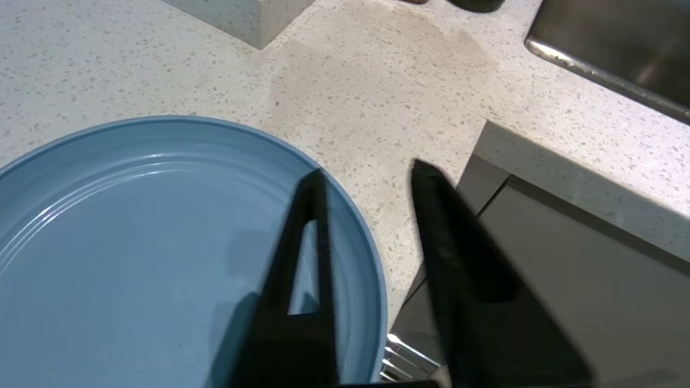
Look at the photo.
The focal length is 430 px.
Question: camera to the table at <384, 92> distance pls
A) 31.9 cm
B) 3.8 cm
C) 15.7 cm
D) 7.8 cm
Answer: A

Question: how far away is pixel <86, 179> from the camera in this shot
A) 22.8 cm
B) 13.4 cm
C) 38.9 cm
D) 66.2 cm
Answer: A

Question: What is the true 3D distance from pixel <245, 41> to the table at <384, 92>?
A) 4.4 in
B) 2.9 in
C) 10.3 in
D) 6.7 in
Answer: A

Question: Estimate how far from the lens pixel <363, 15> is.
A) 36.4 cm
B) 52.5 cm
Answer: A

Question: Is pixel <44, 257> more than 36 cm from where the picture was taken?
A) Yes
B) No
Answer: B

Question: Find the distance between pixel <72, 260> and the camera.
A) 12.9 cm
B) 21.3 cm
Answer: B

